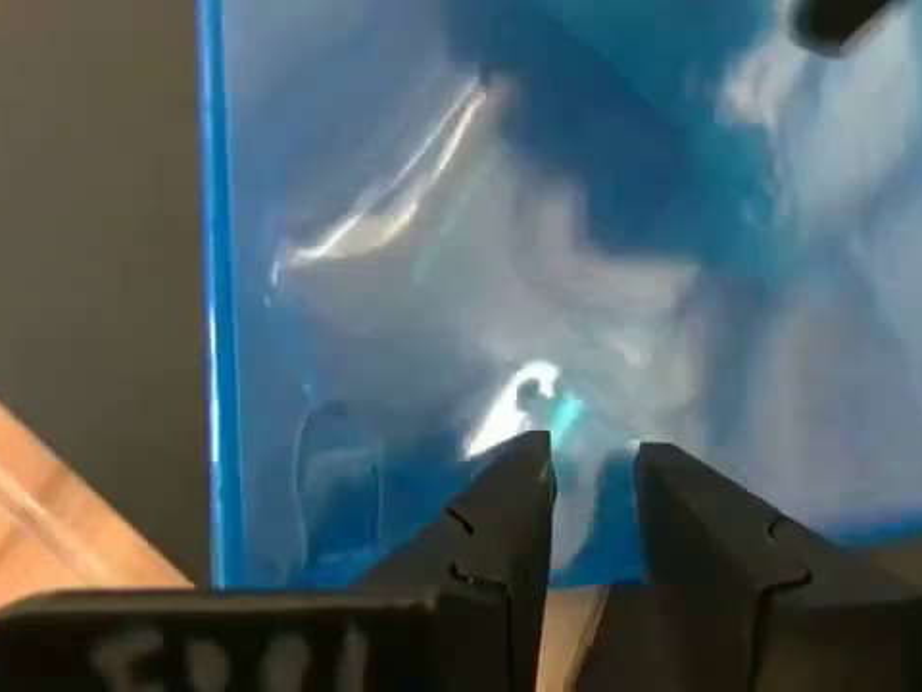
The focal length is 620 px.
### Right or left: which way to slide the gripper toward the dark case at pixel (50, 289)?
Should be left.

